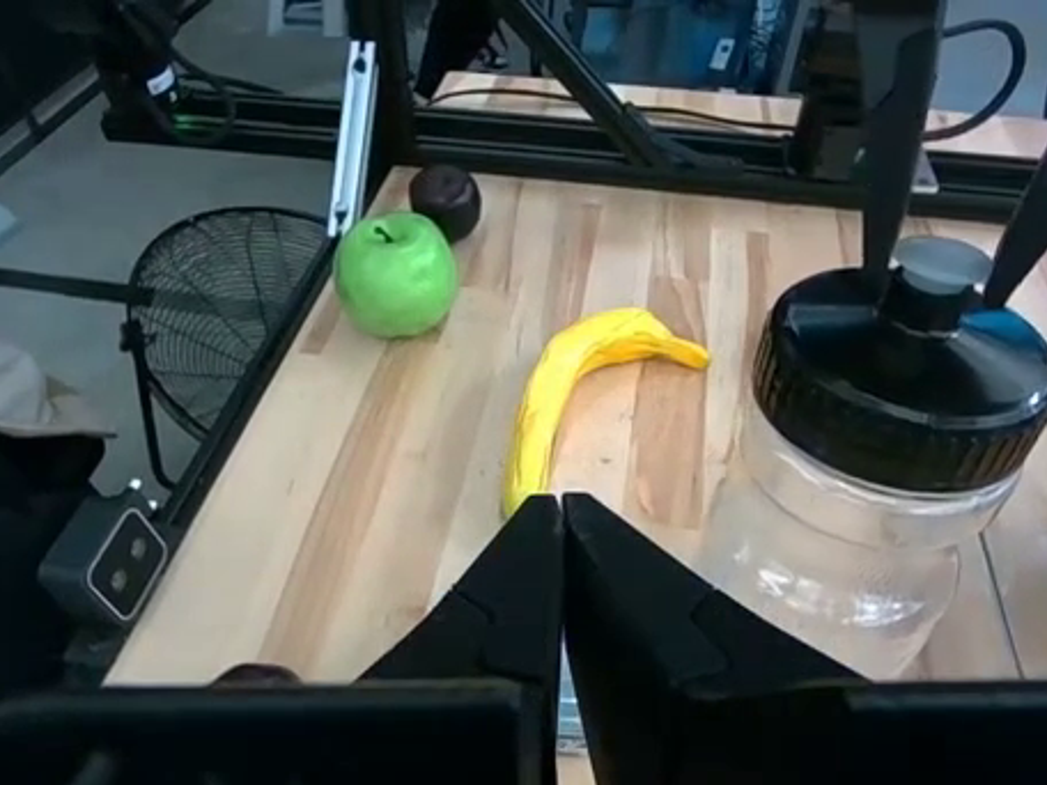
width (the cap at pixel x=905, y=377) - 2 inches.
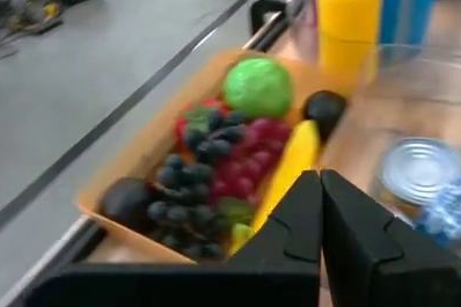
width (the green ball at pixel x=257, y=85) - 3 inches.
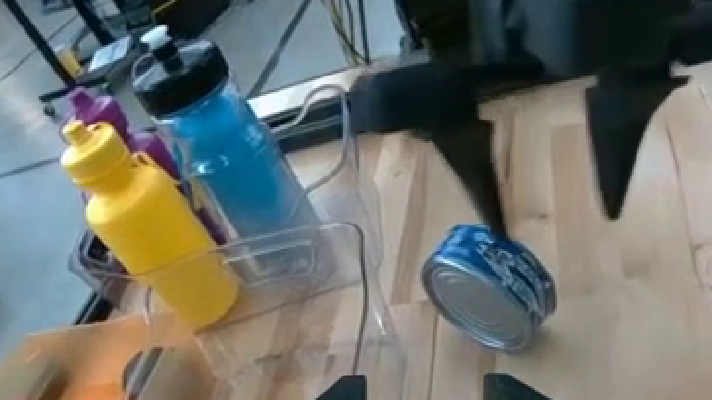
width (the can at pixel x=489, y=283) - 3 inches.
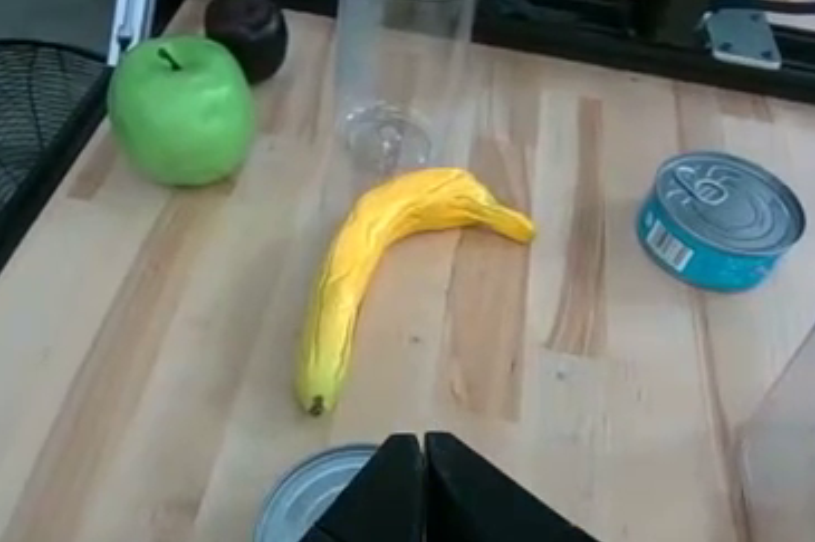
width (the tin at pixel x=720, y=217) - 3 inches.
